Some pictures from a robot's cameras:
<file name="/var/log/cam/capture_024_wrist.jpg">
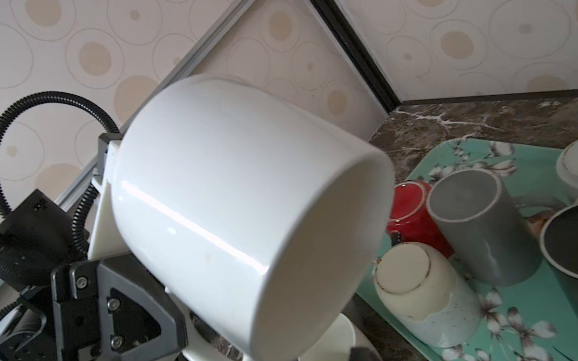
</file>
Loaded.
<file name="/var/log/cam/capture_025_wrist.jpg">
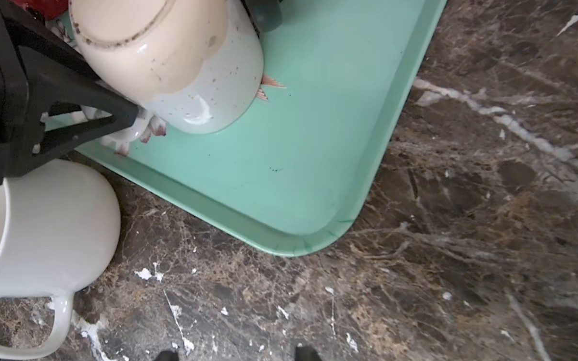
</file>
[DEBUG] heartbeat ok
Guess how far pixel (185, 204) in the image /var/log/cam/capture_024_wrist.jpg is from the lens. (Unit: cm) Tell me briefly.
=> It's 10.1 cm away.
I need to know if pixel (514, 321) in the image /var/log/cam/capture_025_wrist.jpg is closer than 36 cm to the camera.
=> Yes
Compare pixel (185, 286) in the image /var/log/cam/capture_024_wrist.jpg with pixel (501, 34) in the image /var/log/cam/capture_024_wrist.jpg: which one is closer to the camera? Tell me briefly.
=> Pixel (185, 286) in the image /var/log/cam/capture_024_wrist.jpg sits closer.
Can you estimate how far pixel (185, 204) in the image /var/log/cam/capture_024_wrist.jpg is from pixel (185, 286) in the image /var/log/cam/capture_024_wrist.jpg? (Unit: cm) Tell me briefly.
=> About 2.7 cm, straight-line.
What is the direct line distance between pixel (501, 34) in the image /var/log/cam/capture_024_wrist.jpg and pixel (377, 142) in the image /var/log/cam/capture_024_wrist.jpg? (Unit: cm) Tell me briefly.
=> Just about 28.5 cm.
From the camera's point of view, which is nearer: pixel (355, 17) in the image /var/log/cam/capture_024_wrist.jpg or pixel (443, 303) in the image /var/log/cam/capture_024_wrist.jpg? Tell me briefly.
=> Pretty sure it's pixel (443, 303) in the image /var/log/cam/capture_024_wrist.jpg.
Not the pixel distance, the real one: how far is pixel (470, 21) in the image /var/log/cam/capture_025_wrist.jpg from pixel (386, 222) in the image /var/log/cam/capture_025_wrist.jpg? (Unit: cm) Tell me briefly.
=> I get 12.2 cm.
